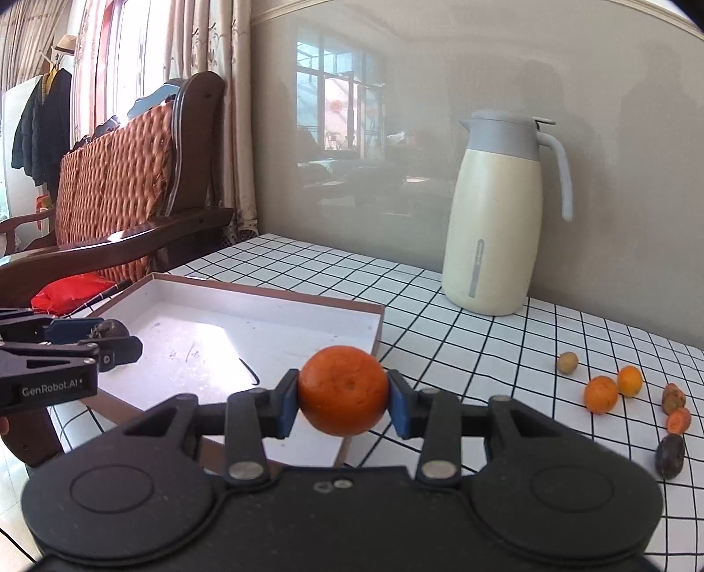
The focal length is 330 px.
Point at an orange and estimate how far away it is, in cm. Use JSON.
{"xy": [343, 390], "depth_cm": 11.6}
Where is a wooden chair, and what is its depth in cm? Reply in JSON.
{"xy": [131, 185], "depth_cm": 68.4}
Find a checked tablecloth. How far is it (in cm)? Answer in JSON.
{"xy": [440, 308], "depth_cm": 43.8}
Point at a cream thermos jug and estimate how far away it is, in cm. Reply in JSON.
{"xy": [494, 216], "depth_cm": 36.3}
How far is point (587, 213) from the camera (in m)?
0.393
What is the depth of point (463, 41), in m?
0.387
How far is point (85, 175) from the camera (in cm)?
97.4
